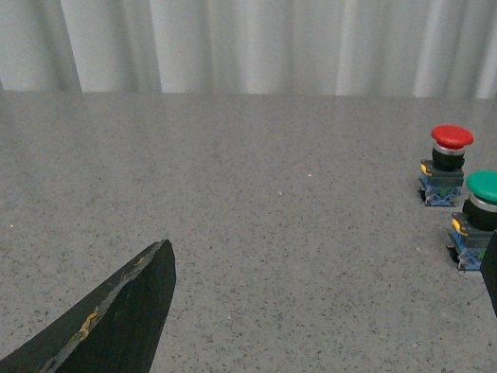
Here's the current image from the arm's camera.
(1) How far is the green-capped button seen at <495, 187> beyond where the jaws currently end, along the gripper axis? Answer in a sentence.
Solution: The along-axis distance from the fingertips to the green-capped button seen at <495, 187> works out to 15.3 cm.
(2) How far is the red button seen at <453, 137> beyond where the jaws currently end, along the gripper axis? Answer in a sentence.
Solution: The along-axis distance from the fingertips to the red button seen at <453, 137> works out to 23.8 cm.
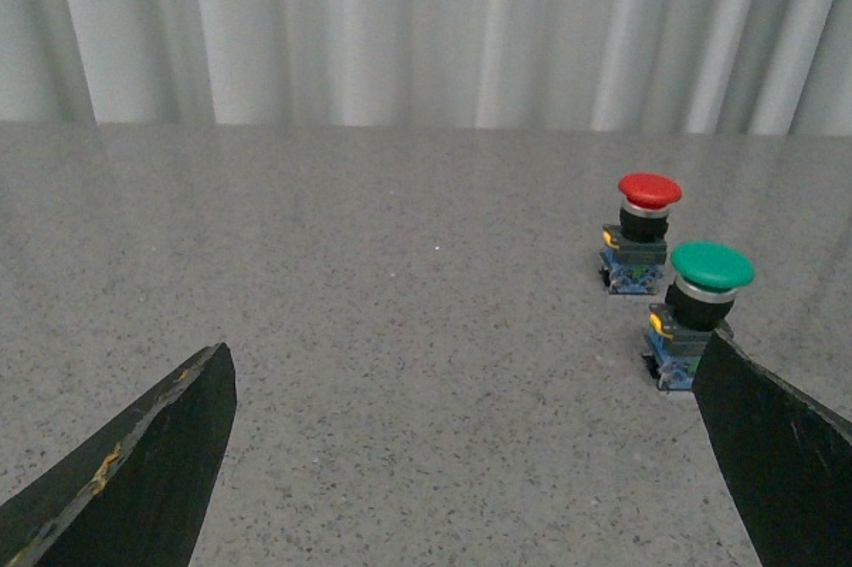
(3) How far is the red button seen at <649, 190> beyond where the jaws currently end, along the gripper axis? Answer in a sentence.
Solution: The along-axis distance from the fingertips to the red button seen at <649, 190> works out to 23.9 cm.
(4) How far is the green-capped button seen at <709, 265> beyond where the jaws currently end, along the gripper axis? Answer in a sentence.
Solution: The along-axis distance from the fingertips to the green-capped button seen at <709, 265> works out to 15.4 cm.
